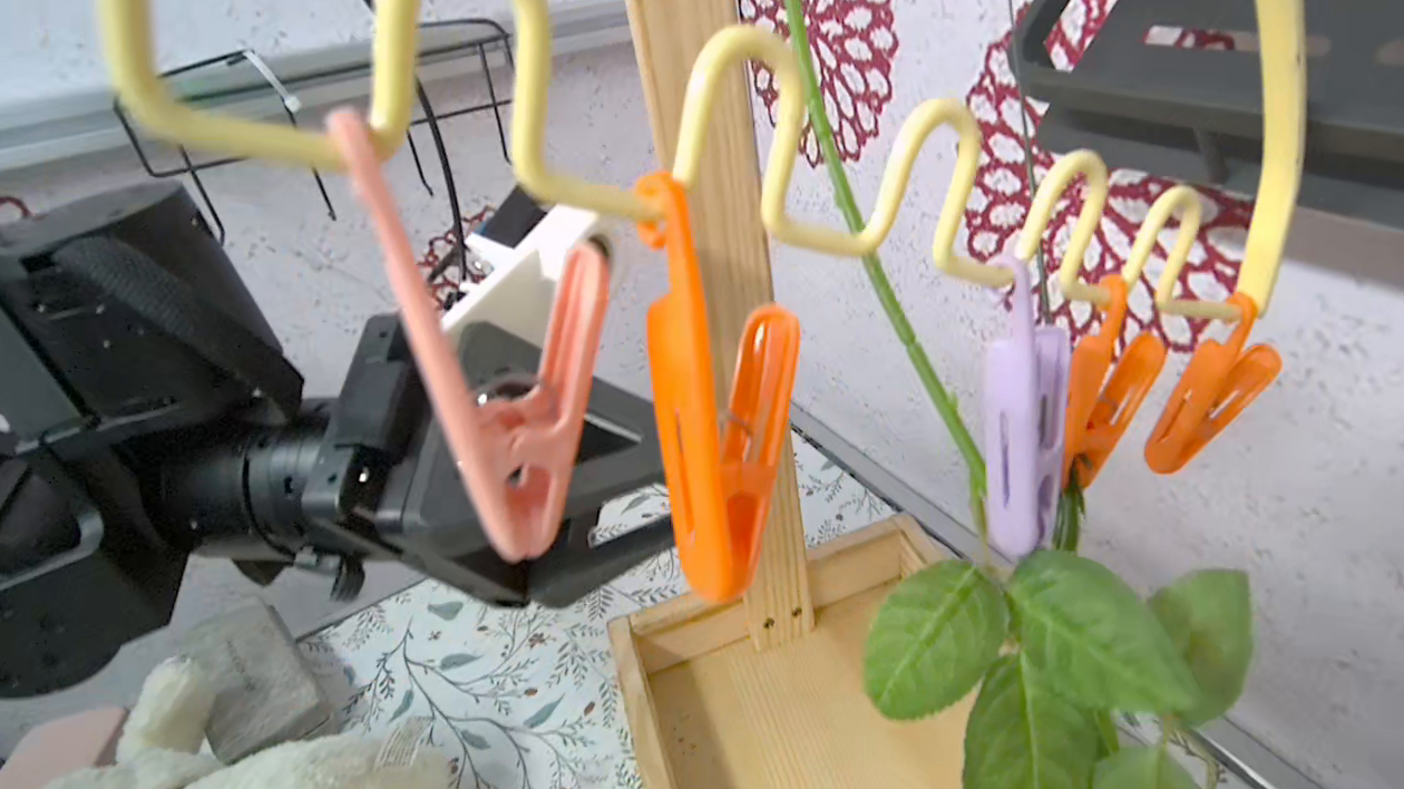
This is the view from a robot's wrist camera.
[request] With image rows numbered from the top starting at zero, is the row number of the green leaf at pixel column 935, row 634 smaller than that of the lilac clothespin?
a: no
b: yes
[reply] a
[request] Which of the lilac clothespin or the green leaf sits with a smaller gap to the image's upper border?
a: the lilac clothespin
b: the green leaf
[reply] a
